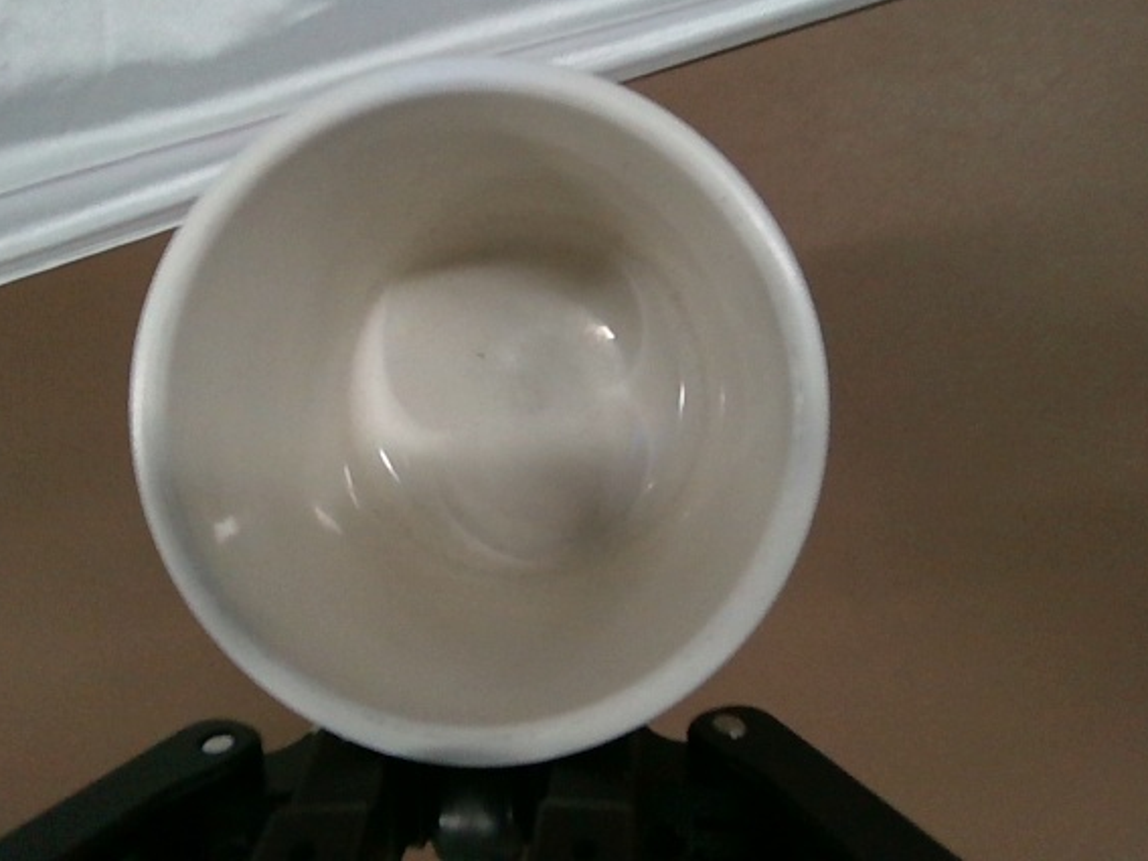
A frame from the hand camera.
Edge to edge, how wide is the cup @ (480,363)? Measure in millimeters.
92 millimeters.
